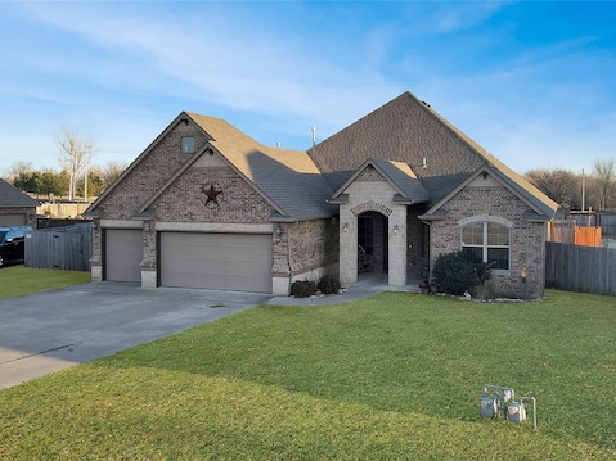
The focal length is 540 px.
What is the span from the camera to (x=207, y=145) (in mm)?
19481

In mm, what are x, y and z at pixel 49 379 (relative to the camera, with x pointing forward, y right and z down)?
(10019, -4610, 2671)

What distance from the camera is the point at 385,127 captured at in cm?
2551

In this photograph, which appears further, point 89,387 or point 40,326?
point 40,326

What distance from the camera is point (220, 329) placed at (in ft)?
44.8

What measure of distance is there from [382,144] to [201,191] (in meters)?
9.33

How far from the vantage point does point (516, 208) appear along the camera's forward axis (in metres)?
17.4

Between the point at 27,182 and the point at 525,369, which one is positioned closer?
the point at 525,369

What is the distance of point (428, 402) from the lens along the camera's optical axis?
810 centimetres

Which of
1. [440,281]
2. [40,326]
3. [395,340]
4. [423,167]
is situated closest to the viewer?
[395,340]

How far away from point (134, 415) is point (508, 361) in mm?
6681

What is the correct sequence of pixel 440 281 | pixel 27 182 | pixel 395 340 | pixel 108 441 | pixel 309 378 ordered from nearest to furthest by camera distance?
pixel 108 441 < pixel 309 378 < pixel 395 340 < pixel 440 281 < pixel 27 182

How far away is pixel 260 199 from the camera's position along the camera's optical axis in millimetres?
18881

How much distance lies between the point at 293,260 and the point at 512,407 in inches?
475

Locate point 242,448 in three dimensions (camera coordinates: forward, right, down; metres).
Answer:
(6.83, -0.82, 2.74)

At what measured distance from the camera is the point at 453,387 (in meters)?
8.73

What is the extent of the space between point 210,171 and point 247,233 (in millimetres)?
2676

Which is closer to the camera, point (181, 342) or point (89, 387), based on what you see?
point (89, 387)

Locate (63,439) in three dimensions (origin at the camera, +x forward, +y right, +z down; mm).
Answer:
(7383, -3217, 2771)

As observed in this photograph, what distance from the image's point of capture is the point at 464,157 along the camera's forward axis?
22924mm

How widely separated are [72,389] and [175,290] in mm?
10526

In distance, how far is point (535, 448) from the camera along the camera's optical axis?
6.47 meters

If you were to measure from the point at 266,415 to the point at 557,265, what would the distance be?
1490cm
